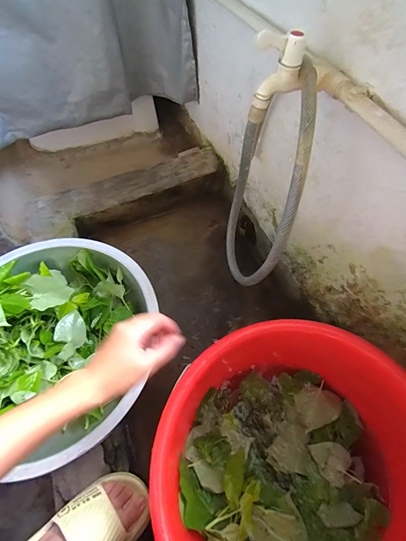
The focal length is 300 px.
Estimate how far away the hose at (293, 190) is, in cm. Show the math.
Edges: (305, 54), (265, 278)
Actual span ≈ 35.9 cm
Span in the image = √((305 − 265)² + (278 − 54)²) = 228 px
Distance from the camera = focal length × actual span ÷ span in the image = 300 × 35.9 ÷ 228 = 47.2 cm
